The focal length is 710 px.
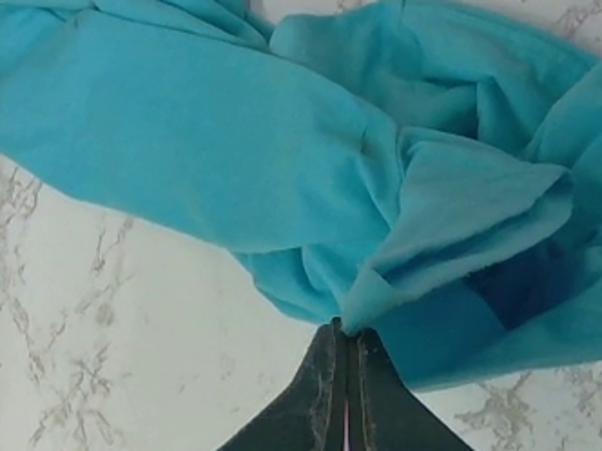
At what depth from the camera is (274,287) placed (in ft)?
1.13

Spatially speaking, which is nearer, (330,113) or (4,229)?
(330,113)

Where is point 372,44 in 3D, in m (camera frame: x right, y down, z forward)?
(0.035, -0.087, 0.341)

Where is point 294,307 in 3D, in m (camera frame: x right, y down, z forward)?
(-0.003, 0.040, 0.343)

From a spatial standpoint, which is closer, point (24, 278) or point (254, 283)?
point (254, 283)

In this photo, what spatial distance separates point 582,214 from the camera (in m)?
0.27

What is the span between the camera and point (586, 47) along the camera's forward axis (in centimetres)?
31.5

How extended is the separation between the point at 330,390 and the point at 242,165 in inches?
9.67

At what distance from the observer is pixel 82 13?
1.295 ft

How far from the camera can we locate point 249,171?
1.117 feet

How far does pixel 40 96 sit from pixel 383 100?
0.693ft

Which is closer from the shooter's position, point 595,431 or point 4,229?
point 595,431

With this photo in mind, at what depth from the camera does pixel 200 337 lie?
0.39 metres

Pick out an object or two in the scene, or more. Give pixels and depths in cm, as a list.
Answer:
- cloth [325,153]: 30.1 cm

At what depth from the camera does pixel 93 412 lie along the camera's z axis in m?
0.42

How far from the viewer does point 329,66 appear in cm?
33.2

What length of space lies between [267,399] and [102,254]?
0.446 feet

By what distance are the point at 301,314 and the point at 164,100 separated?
0.13 m
